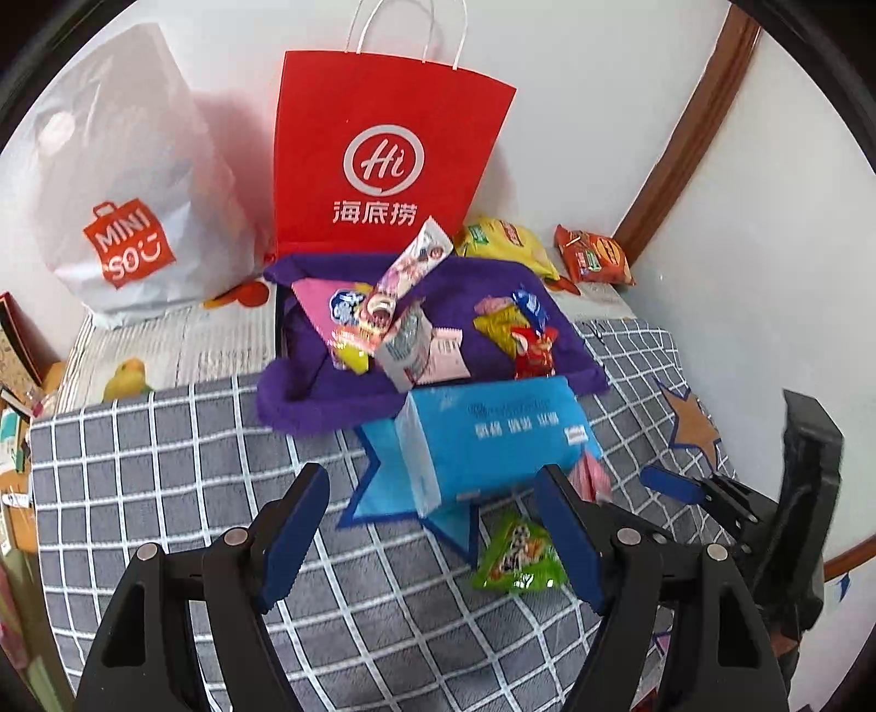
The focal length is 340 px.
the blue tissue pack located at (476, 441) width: 84 mm.
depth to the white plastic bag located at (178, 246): 235 mm.
